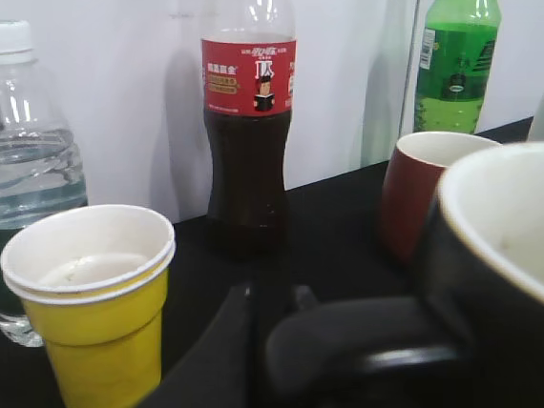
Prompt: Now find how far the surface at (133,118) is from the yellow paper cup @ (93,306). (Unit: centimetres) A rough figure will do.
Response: About 19 cm

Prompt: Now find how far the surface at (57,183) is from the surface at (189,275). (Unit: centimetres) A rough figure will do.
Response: About 12 cm

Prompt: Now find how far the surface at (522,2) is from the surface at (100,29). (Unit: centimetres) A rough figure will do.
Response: About 53 cm

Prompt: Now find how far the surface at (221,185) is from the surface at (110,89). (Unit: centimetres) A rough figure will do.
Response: About 10 cm

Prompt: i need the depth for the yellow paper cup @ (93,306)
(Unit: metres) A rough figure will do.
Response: About 0.19 m

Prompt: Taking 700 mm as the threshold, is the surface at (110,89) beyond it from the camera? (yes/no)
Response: No

